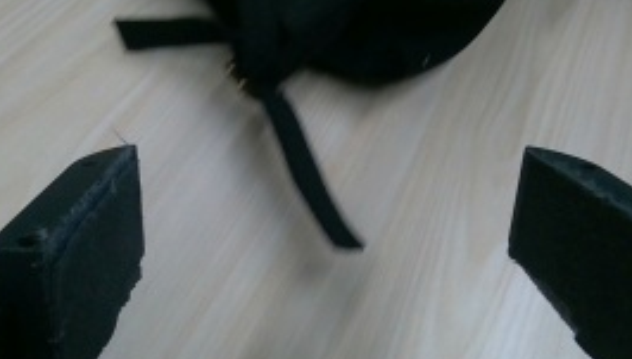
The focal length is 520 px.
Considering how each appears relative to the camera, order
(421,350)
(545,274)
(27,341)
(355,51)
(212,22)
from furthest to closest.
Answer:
(212,22) > (355,51) > (421,350) > (545,274) > (27,341)

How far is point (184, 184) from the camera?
0.204m

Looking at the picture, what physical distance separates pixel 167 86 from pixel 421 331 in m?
0.147

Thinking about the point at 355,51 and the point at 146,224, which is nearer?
the point at 146,224

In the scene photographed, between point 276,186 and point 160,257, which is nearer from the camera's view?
point 160,257

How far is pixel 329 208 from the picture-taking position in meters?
0.190

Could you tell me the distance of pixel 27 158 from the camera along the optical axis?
201 millimetres

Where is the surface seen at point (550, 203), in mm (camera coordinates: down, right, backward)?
(4, 40, -91)

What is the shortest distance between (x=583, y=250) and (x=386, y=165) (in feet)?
0.456

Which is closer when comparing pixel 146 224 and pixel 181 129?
pixel 146 224

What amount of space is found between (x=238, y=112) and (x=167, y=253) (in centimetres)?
7.0

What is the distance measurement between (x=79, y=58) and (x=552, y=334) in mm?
227

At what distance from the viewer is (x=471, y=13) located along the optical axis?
0.238 metres

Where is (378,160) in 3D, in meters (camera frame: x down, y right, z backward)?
(-0.008, 0.026, -0.222)

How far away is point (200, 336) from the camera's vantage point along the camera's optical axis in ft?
0.576

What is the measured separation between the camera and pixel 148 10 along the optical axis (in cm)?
25.2

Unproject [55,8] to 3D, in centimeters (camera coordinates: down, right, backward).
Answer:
(-8.6, -13.1, -24.5)

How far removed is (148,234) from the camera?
7.53 inches

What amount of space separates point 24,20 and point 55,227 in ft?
0.720

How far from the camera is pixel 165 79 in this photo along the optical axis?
9.06 inches

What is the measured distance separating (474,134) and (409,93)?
3.4cm

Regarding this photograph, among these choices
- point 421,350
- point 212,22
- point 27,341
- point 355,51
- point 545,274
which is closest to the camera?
point 27,341

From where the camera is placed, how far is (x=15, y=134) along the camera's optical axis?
206mm
